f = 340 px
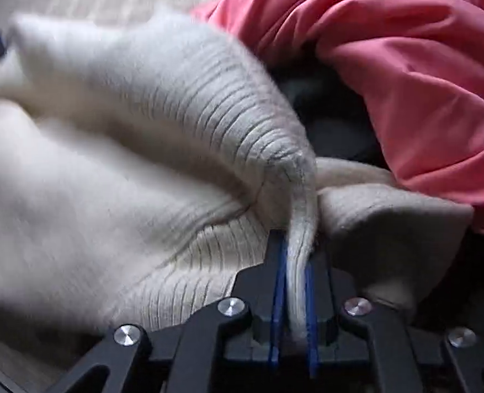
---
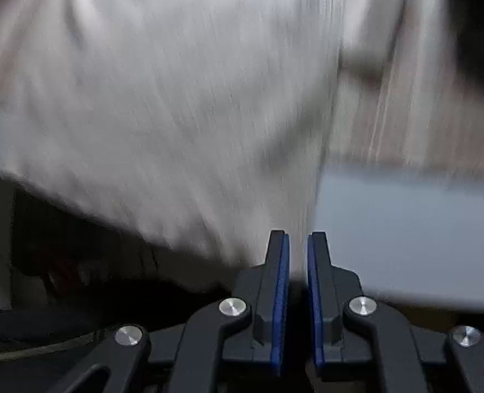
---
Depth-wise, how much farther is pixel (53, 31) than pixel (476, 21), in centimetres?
11.5
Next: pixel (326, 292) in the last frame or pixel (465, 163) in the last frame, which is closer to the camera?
pixel (326, 292) in the last frame
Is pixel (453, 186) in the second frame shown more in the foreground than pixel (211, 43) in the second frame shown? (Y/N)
Y
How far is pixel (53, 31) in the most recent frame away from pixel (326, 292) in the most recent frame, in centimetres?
31.6
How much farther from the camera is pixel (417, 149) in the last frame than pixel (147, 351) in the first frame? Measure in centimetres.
9.6
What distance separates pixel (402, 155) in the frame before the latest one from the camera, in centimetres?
12.9
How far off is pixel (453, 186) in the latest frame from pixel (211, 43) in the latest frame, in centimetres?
15.7
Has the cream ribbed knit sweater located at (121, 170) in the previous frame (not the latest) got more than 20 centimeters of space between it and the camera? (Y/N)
N
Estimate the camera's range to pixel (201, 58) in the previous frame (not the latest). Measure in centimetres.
10.8
